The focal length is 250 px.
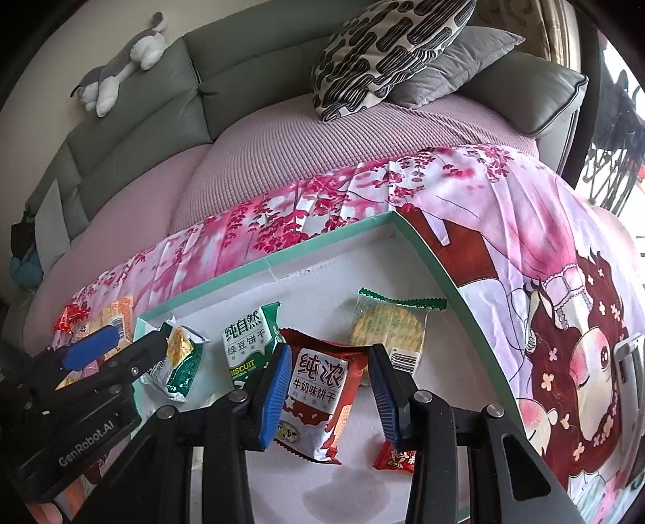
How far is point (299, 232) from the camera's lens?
25.8cm

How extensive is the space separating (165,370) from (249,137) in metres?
0.502

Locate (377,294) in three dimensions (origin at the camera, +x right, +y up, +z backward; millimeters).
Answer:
(40, -7, -195)

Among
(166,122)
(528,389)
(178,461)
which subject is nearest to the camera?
(178,461)

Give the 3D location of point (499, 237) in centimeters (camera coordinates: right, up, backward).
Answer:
(16.6, 4.5, -19.4)

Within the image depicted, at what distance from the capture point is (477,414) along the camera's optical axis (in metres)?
0.067

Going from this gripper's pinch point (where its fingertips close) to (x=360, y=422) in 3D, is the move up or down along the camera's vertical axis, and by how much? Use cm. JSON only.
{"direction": "down", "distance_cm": 5.4}

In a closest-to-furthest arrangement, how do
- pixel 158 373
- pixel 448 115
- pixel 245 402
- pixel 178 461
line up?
pixel 178 461 < pixel 245 402 < pixel 158 373 < pixel 448 115

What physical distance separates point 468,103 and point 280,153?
0.411m

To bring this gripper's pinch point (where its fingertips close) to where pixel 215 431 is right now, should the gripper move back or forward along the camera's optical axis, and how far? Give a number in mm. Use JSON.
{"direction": "back", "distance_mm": 72}

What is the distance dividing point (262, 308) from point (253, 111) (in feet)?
2.562

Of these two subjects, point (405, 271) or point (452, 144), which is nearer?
point (405, 271)

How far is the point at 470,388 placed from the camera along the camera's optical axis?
0.136 metres

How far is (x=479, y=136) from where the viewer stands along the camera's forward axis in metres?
0.321

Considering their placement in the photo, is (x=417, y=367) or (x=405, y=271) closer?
(x=417, y=367)

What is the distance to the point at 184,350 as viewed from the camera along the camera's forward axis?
0.585ft

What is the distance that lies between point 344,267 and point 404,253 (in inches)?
2.13

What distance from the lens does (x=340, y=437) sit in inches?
5.60

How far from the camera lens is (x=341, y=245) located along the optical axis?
0.218 metres

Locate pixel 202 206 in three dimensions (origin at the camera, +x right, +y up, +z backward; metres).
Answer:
(-0.213, 0.133, -0.373)

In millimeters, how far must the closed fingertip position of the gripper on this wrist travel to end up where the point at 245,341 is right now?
73

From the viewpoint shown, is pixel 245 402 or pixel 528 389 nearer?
pixel 245 402

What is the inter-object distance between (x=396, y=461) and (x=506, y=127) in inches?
22.33

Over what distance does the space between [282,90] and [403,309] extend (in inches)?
31.89

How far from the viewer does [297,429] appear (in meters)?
0.124

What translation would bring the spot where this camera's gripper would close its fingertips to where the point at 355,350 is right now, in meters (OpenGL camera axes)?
(0.014, 0.001, -0.001)

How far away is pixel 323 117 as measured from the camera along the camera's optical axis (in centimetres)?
38.3
